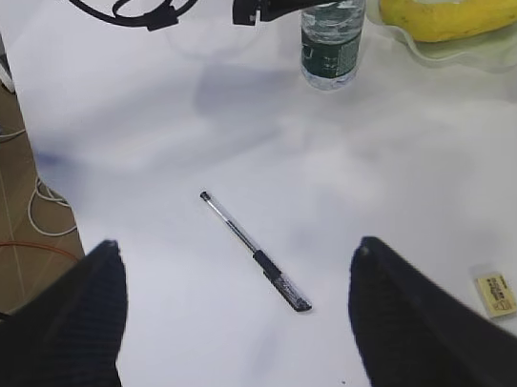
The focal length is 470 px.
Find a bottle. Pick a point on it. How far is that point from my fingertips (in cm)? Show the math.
Where the fingertips would meet: pixel (234, 251), depth: about 12.1 cm
Bottle: pixel (331, 33), depth: about 44.7 cm
Ahead = object depth - fingertip depth = 44.7 - 12.1 = 32.6 cm
Right of the fingertips: about 8.9 cm
Down from the fingertips: about -13.9 cm
Distance = sqrt(ahead^2 + right^2 + down^2) = sqrt(32.6^2 + 8.9^2 + (-13.9)^2) = 36.5 cm
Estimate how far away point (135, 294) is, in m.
0.44
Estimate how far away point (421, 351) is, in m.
0.08
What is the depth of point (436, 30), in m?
0.51
